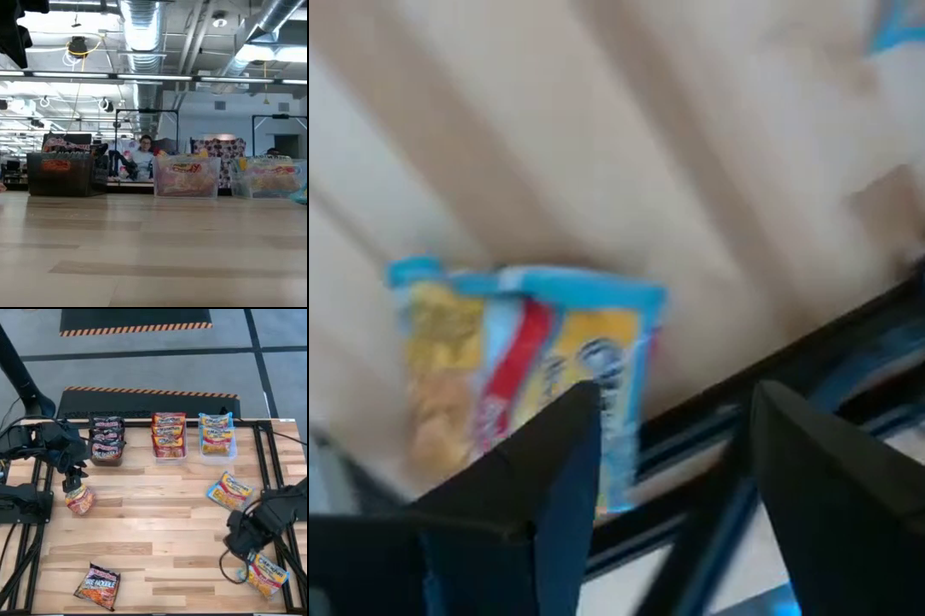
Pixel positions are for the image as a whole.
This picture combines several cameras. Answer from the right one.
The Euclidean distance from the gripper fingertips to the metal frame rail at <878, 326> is 188 mm.
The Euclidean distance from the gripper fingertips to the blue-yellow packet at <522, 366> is 143 mm.
